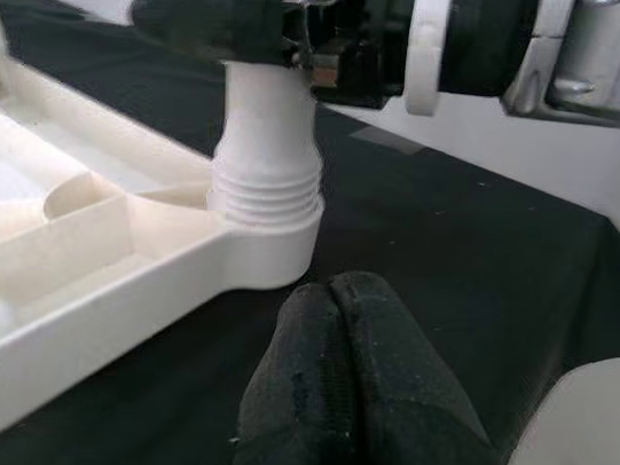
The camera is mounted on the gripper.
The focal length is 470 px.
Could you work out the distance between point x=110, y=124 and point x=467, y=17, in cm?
24.8 centimetres or so.

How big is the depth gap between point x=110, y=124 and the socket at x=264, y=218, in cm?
Looks like 10.4 centimetres.

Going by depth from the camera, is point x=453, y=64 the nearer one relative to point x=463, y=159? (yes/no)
Yes.

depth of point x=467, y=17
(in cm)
12.9 centimetres, roughly.

